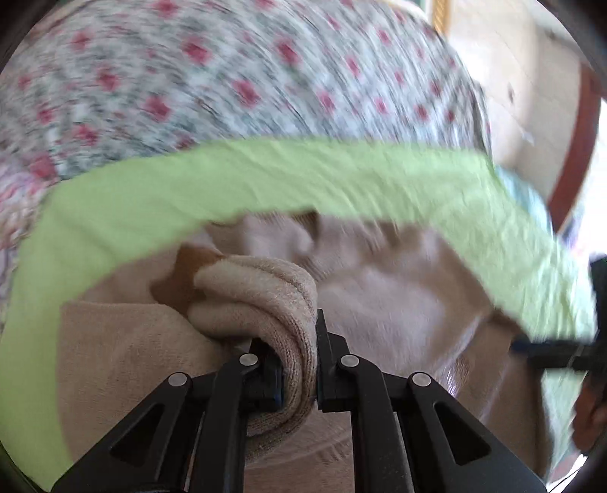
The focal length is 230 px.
<question>In this picture, how far from the camera is pixel [443, 184] in inches? No need to be exact.</question>
<answer>16</answer>
<question>In this picture, how far from the camera is pixel [230, 252] in inches? No need to be exact.</question>
<answer>9</answer>
<question>In this picture, how far from the camera is pixel [314, 111] in inches? No need to be exact.</question>
<answer>15</answer>
<question>In this picture, how far from the camera is pixel [200, 187] in inches? No need to be exact.</question>
<answer>11</answer>
<question>In this picture, how far from the camera is pixel [301, 211] in inches? No need to be exact.</question>
<answer>11</answer>
